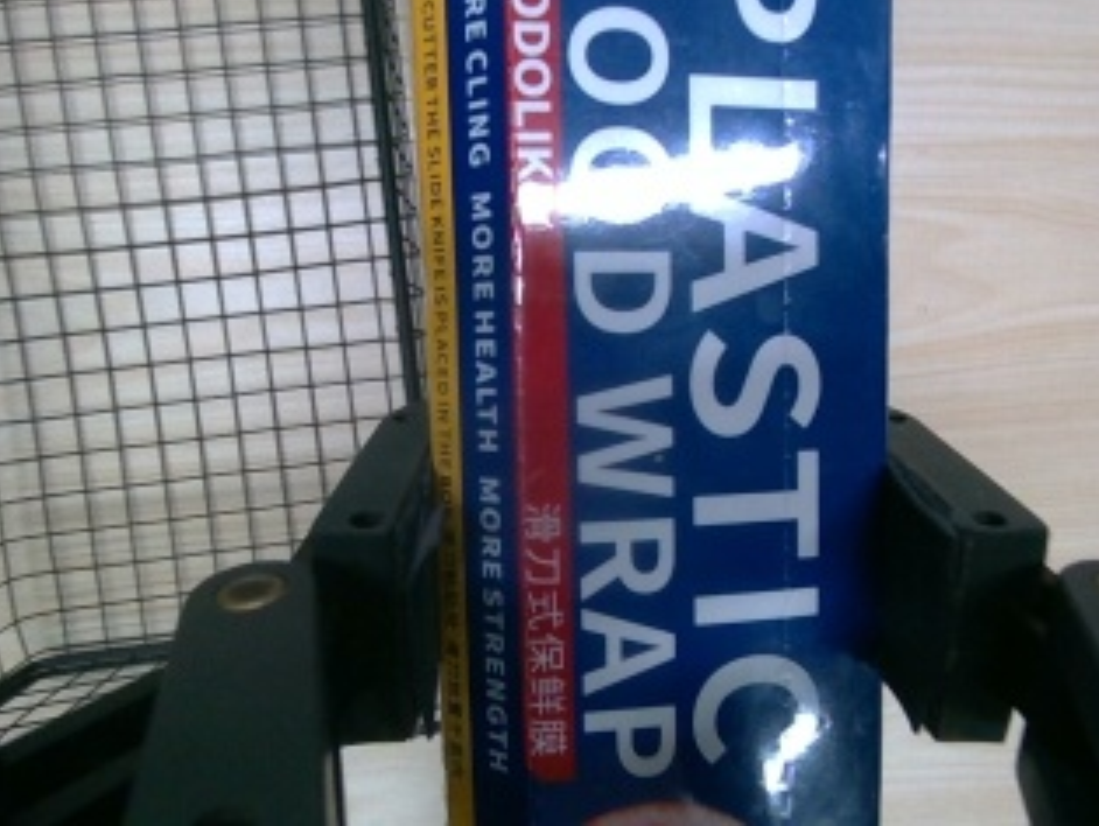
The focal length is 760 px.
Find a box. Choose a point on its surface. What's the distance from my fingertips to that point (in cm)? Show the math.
Where the fingertips would meet: pixel (632, 456), depth: about 11.4 cm
Box: pixel (652, 120), depth: about 7.4 cm
Ahead = object depth - fingertip depth = 7.4 - 11.4 = -4.0 cm
Right of the fingertips: about -0.1 cm
Down from the fingertips: about -3.5 cm
Distance = sqrt(ahead^2 + right^2 + down^2) = sqrt((-4.0)^2 + (-0.1)^2 + (-3.5)^2) = 5.3 cm
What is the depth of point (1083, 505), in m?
0.287
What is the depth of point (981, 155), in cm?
27.0
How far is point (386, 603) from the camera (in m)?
0.070
